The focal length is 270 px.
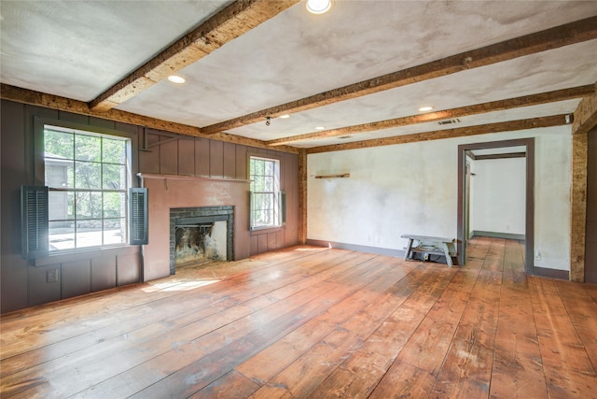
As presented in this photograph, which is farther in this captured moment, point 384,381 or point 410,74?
point 410,74

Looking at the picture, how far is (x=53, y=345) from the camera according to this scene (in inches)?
90.8

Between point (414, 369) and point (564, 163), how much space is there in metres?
4.23

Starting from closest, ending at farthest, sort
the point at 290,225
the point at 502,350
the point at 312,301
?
the point at 502,350 < the point at 312,301 < the point at 290,225

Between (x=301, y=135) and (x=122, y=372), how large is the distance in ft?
14.4

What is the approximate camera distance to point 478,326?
104 inches

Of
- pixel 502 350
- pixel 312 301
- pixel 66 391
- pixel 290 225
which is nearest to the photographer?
pixel 66 391

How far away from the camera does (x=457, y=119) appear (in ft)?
13.6

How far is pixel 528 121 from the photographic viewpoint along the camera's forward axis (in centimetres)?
425

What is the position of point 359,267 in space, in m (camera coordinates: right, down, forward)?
(1.07, 1.20, 4.73)

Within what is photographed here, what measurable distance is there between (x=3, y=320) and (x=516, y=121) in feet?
23.6

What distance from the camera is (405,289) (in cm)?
369

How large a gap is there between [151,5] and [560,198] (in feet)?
18.5

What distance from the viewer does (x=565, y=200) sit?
4105 mm

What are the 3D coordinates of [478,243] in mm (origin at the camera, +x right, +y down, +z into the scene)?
(4704, 1148, 7043)

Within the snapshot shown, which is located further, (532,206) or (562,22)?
(532,206)

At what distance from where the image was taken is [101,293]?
3.48 meters

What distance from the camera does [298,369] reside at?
6.52 ft

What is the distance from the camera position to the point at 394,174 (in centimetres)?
556

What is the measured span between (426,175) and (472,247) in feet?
9.16

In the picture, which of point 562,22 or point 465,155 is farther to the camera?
point 465,155

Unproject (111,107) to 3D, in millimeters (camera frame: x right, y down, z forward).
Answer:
(-2304, -1126, 3312)

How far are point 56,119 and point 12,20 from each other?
1.82 m
